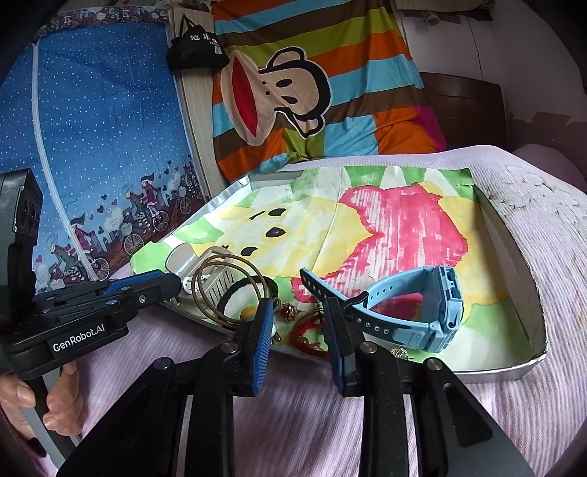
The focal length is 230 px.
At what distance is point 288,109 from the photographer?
1110mm

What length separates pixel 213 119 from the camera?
3.798 ft

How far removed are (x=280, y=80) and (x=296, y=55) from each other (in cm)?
23.2

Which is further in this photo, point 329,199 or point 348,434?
point 329,199

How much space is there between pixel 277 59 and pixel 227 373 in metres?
1.599

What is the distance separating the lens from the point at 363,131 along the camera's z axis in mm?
1001

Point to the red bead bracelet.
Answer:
(303, 327)

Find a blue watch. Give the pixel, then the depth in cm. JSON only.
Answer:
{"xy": [414, 312], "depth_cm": 14.0}

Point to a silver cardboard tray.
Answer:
(511, 265)

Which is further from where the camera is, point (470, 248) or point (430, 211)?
point (430, 211)

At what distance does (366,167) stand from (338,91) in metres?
1.134

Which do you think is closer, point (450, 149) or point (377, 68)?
point (377, 68)

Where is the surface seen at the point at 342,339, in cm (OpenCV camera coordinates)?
(1.9, 3.6, 8.2)

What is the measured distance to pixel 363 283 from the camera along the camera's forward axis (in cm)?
17.2

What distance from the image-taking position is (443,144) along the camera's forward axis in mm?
914

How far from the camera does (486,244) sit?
16.6 cm

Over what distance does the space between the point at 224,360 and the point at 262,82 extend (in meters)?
1.446

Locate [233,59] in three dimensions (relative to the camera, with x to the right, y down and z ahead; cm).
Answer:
(-38.2, -117.6, 100.3)

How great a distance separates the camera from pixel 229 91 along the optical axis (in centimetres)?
109.3

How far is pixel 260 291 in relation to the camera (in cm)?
18.3

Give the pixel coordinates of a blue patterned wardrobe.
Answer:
(91,146)
